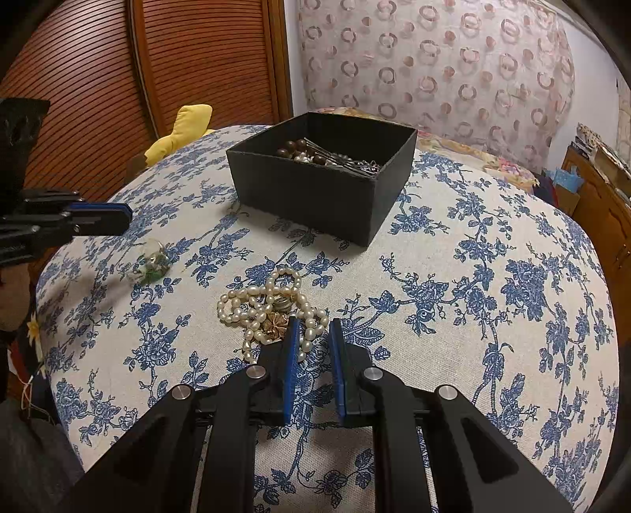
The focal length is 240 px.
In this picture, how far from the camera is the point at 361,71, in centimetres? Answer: 149.3cm.
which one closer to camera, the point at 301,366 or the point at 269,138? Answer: The point at 301,366.
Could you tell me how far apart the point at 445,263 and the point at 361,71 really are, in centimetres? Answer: 209.6cm.
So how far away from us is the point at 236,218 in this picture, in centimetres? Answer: 20.6cm.
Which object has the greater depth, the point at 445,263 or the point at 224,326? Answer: The point at 445,263.
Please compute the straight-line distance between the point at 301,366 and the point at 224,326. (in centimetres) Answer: 5.4cm.
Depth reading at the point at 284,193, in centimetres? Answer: 17.6cm.
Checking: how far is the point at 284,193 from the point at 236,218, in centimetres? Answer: 5.7cm.
